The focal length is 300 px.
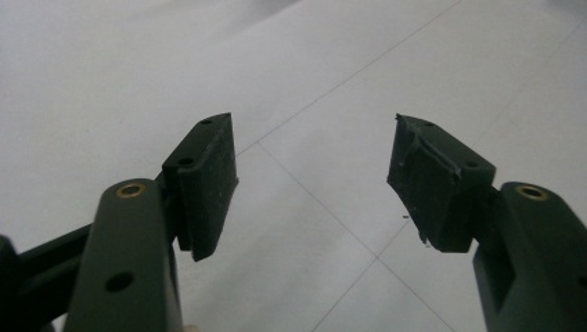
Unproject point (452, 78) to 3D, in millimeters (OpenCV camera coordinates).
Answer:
(118, -66, 222)

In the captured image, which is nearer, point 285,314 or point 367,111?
point 285,314

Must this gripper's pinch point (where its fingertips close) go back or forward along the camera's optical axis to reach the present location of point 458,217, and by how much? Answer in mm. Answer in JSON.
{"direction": "back", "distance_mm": 27}

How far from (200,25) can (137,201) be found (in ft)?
0.651

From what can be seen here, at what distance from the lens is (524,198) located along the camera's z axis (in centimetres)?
7.1

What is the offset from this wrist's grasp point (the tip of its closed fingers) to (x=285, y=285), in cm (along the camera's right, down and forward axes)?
(-0.8, 6.0, 3.1)

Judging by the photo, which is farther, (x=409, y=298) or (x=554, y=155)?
(x=554, y=155)

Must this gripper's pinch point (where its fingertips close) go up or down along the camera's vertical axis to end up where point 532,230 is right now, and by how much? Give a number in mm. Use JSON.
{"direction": "down", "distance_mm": 18}

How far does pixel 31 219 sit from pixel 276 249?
0.392 feet

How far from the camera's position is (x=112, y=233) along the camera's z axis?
6.3 centimetres

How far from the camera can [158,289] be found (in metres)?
0.052

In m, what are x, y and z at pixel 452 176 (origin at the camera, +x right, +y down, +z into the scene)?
(0.042, 0.003, 0.079)

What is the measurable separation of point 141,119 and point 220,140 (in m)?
0.110

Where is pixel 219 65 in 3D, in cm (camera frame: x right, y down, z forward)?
(-5.2, -7.0, 20.9)

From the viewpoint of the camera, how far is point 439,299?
141 mm

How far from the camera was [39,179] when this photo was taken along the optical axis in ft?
0.508

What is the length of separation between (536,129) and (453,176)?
0.178 m

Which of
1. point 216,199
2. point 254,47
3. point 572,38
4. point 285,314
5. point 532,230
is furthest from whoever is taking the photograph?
point 572,38

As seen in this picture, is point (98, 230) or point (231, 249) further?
point (231, 249)

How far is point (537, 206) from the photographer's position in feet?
0.226

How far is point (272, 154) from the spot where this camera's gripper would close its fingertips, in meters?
0.070

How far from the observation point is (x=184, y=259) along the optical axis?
14.1cm

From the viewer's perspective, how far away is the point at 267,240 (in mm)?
149

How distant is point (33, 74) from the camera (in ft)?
0.627

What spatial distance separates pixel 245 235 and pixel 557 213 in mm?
119

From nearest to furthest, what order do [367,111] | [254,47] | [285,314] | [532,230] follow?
[532,230] < [285,314] < [367,111] < [254,47]

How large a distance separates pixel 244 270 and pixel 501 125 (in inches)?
7.54
